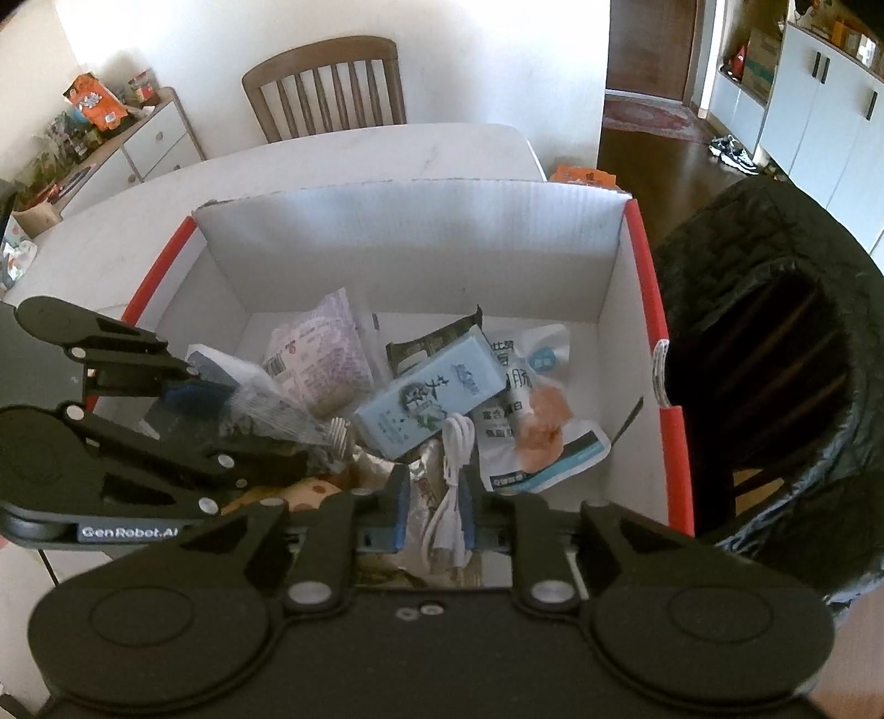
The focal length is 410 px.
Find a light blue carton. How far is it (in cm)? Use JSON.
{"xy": [426, 404], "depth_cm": 19.8}
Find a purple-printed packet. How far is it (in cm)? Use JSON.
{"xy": [326, 354], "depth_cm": 22.5}
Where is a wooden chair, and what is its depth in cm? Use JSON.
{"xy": [322, 58], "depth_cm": 82.6}
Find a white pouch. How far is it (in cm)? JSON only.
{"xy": [542, 437], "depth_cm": 22.0}
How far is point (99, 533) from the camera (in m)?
0.076
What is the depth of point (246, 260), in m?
0.263
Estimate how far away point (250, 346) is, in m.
0.300
